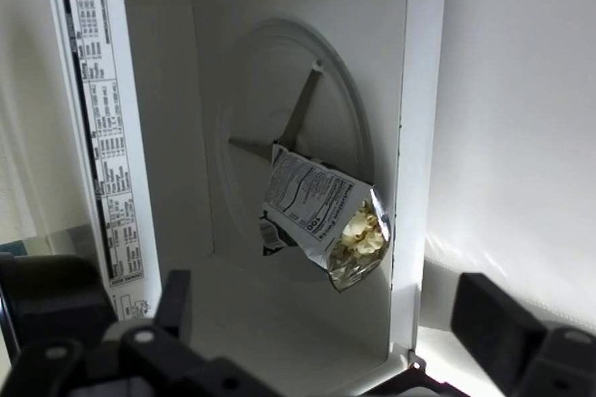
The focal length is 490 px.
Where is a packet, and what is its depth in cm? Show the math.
Location: (325, 216)
Endpoints: (304, 252), (342, 172)
Size in the image = √((342 - 304)² + (252 - 172)²) = 89 px
Actual size ≈ 7.3 cm
Depth = focal length × actual size / size in the image = 490 × 7.3 / 89 = 40.2 cm
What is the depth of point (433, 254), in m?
0.446
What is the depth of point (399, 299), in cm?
45.2
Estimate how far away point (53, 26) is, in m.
0.246
